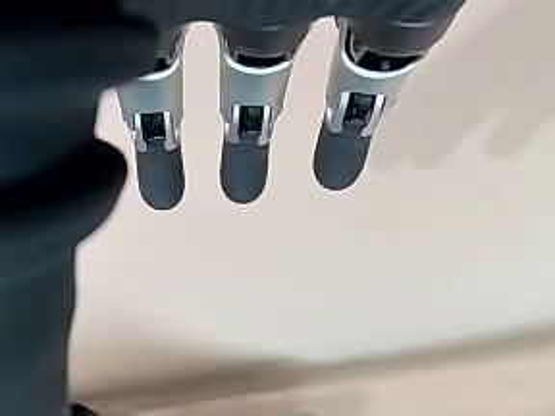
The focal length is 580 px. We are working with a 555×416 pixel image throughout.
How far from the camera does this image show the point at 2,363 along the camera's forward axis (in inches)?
2.26

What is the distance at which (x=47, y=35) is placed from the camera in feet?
0.17

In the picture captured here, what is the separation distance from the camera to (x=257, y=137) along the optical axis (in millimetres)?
167

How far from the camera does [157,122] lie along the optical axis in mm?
140

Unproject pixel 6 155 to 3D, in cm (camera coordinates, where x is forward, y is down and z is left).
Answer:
(5.2, -0.5, 2.5)

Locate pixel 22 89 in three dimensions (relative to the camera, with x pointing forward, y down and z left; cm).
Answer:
(5.0, -1.0, 2.3)

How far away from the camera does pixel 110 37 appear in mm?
57

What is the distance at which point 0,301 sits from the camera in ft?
0.18

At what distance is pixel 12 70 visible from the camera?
0.05 metres

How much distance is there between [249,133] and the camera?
16.5 cm

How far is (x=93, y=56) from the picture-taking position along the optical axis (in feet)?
0.18
